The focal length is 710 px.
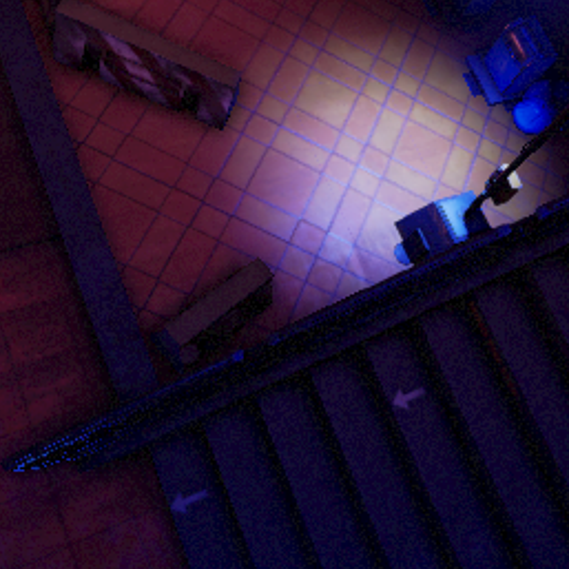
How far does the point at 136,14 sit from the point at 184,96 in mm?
1740

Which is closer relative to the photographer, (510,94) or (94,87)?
(94,87)

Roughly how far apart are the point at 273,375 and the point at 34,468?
2.67 meters

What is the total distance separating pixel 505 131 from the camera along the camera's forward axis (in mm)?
11979

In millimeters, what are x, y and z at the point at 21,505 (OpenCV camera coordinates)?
(-2795, 2408, 8479)

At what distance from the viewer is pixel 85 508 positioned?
859 centimetres

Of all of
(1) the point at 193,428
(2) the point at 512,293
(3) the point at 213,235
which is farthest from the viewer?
(3) the point at 213,235

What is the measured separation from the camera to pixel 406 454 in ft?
26.3

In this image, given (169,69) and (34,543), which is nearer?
(34,543)

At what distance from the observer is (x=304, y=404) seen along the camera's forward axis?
28.2 ft

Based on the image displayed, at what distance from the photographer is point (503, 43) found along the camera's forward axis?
38.3ft

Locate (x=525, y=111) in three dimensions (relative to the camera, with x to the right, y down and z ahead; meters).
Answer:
(4.24, -3.03, 11.77)

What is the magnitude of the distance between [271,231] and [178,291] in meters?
1.58

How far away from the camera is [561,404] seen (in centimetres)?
767

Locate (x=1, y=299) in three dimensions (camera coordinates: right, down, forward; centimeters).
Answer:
(-331, 16, 923)

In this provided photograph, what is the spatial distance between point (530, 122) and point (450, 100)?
145 cm

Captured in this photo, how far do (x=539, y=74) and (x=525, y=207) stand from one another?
95.9 inches

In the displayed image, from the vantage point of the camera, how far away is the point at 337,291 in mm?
10175

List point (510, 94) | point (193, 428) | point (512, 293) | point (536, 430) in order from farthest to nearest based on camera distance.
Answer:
point (510, 94) > point (193, 428) > point (512, 293) > point (536, 430)

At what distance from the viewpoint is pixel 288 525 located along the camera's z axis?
844 centimetres

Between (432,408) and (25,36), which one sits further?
(25,36)

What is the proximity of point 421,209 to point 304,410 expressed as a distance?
3.53 m

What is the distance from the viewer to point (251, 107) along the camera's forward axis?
11.0 m
